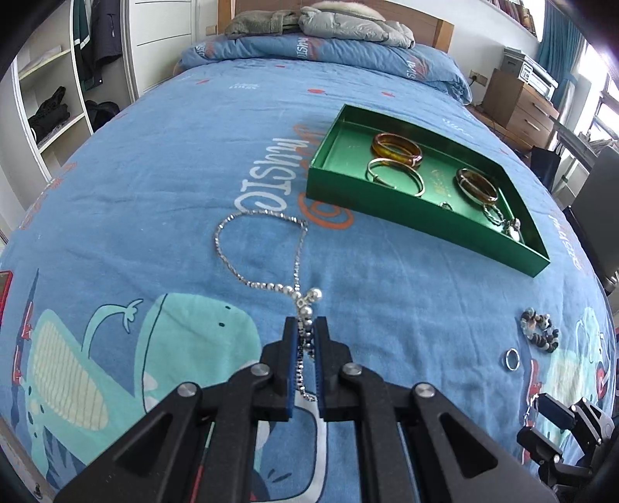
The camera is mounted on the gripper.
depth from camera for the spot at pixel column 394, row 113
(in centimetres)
Maybe 42.4 centimetres.
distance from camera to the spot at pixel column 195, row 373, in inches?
Roughly 5.1 inches from the viewpoint.
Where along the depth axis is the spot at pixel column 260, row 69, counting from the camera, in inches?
About 24.7 inches.
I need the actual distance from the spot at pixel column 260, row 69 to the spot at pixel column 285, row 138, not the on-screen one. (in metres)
About 0.632 metres.
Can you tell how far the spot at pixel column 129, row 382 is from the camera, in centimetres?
Close to 11.9 centimetres.
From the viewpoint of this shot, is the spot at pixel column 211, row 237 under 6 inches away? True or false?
False.
